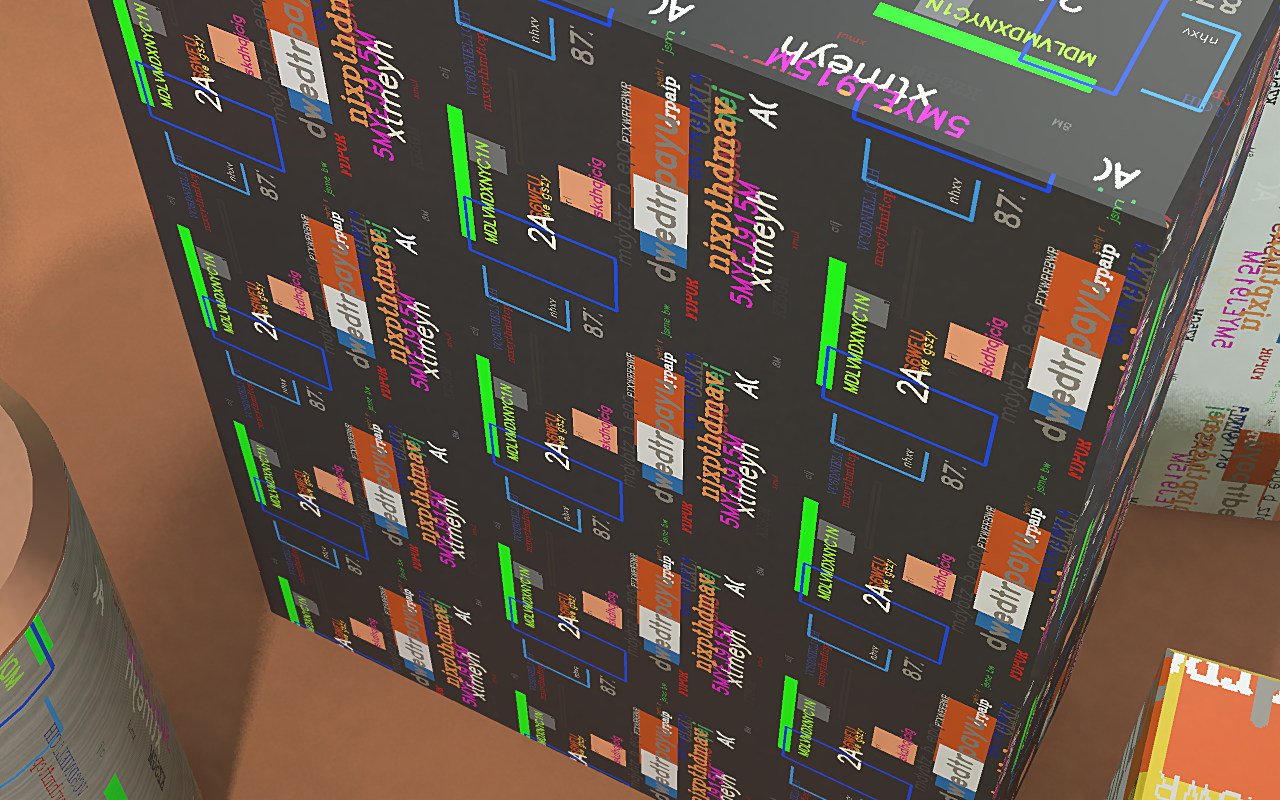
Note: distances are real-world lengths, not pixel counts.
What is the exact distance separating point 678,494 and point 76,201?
22.9 cm

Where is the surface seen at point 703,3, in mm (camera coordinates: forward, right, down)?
(236, 7, -44)

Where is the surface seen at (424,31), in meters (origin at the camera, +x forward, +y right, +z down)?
(0.254, -0.026, -0.044)

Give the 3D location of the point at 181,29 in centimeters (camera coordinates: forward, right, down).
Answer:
(28.0, -6.0, -4.9)

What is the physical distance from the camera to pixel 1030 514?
0.882 ft

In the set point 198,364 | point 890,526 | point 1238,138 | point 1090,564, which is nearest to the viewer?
point 1238,138

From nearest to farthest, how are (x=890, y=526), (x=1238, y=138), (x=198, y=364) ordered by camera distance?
(x=1238, y=138)
(x=890, y=526)
(x=198, y=364)

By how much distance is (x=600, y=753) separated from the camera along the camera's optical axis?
0.395 m

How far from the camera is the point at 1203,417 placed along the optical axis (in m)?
0.408

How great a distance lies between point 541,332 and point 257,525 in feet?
0.391

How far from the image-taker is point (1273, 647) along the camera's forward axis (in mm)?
417

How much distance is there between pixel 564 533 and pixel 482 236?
6.9cm

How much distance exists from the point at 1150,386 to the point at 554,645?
0.406 ft

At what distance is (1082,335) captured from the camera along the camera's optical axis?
0.779 feet

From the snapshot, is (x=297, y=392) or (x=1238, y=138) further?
(x=297, y=392)

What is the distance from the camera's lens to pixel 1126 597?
0.424 metres

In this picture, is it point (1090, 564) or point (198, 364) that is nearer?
point (1090, 564)

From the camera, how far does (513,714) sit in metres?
0.401

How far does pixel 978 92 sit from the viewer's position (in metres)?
0.228

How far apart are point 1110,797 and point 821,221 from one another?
0.268 ft

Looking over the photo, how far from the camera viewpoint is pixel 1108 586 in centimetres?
42.5

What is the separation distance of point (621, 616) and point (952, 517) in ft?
0.277

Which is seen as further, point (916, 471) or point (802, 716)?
point (802, 716)
